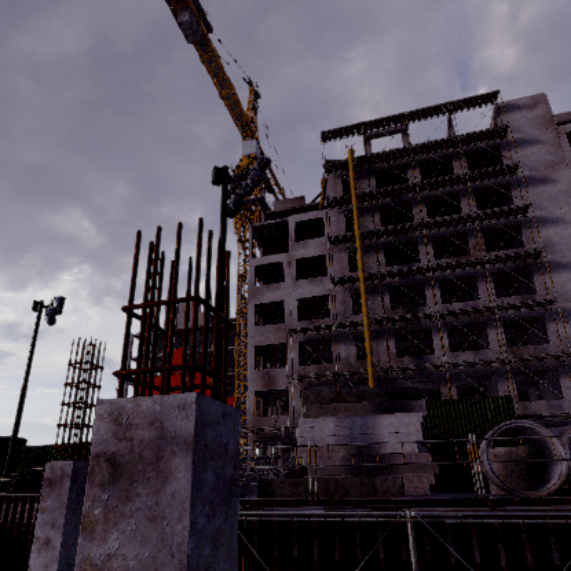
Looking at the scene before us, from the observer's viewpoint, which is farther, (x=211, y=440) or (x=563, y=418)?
(x=563, y=418)

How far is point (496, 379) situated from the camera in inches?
1379

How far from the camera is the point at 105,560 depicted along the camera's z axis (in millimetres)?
2016

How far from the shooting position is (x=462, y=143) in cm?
4041

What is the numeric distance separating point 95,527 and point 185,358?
3.64 feet

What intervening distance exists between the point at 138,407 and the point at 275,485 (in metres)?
11.1

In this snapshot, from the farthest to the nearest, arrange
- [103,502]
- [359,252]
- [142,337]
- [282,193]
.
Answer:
[282,193] → [359,252] → [142,337] → [103,502]

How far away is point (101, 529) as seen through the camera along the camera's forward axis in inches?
82.0

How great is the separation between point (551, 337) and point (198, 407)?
3628 centimetres

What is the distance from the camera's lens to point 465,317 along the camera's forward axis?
34481 mm

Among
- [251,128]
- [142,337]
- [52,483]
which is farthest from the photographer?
[251,128]

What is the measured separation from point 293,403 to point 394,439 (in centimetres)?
2278

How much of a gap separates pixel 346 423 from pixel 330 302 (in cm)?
2446

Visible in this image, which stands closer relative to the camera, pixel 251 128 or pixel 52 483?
pixel 52 483

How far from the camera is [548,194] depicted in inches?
1452

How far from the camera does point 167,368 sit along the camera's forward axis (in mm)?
2376

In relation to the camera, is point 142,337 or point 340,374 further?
point 340,374

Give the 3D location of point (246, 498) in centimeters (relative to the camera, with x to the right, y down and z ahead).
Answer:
(-104, 578, 1161)

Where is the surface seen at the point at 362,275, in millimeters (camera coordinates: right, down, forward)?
(6226, -698, 35920)

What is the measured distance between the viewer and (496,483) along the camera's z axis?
10518 millimetres

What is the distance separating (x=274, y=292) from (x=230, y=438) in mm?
37800

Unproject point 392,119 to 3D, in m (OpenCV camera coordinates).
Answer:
(10.17, -15.71, 42.89)

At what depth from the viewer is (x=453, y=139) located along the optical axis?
131 ft
